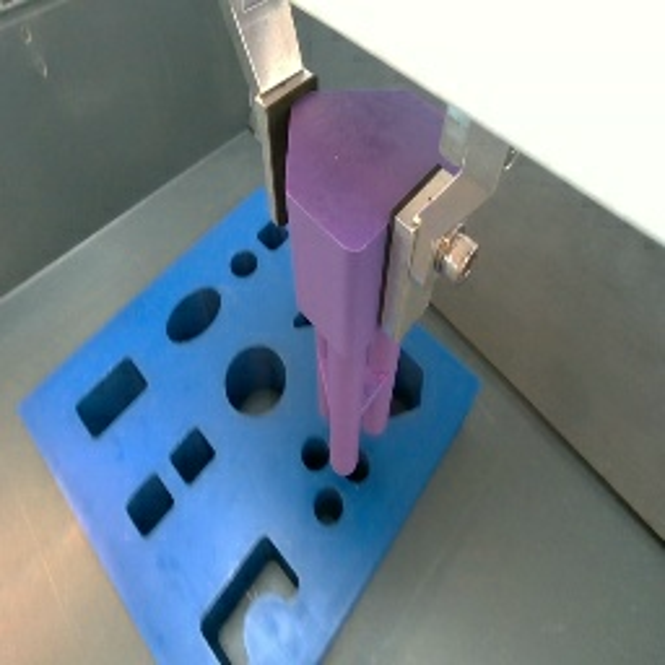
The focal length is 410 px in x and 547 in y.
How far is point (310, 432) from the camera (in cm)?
26.7
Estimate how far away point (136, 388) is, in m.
0.310
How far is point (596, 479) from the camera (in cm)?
30.6
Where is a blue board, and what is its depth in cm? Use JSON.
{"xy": [185, 440], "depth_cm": 26.7}
